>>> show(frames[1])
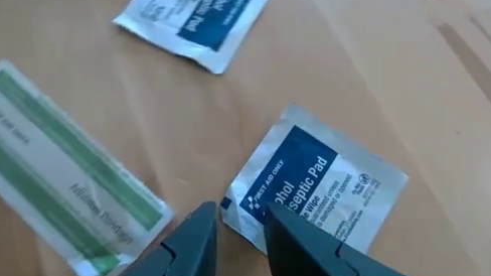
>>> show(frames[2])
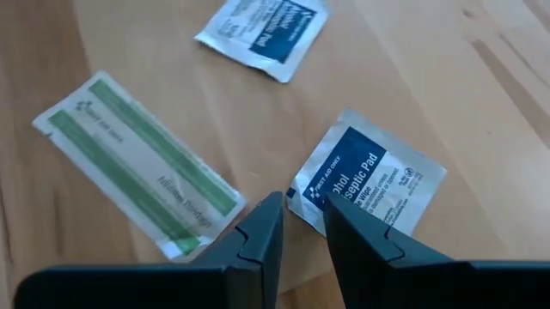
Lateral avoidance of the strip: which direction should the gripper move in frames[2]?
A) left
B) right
B
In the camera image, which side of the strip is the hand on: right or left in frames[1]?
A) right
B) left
A
